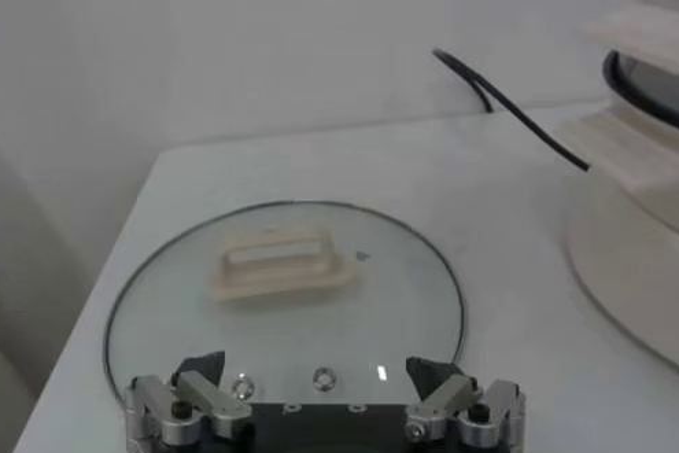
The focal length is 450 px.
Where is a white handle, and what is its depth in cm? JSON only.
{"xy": [280, 265], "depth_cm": 33.2}
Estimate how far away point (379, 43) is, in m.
0.55
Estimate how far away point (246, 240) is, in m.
0.33
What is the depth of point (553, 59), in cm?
56.9
